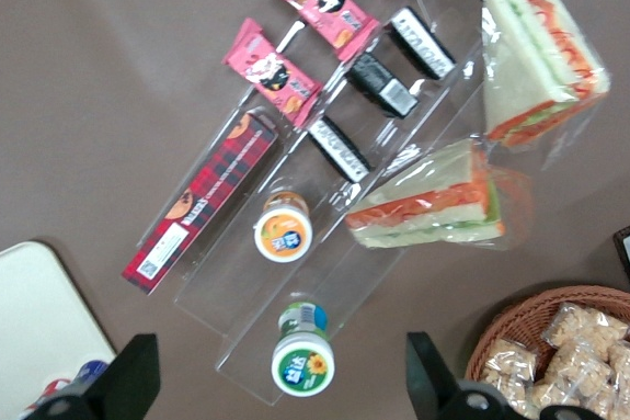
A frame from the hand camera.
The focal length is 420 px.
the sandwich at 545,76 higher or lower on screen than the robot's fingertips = Higher
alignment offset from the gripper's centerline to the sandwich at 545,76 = Right: 0.18 m and up: 0.12 m
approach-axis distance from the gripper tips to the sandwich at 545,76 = 0.17 m
